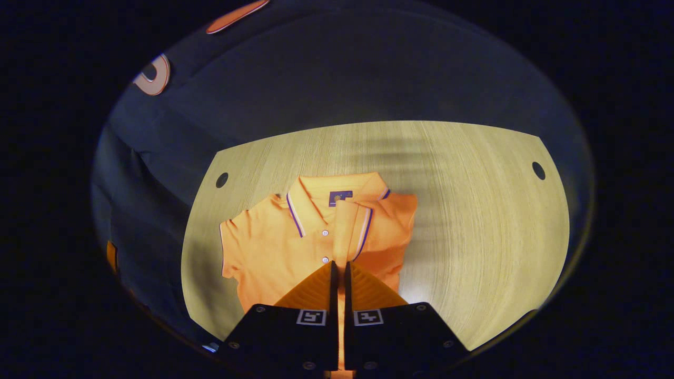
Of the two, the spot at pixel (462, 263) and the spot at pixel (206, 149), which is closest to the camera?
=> the spot at pixel (462, 263)
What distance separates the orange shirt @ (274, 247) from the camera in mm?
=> 273 mm
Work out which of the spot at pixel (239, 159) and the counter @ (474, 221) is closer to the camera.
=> the counter @ (474, 221)
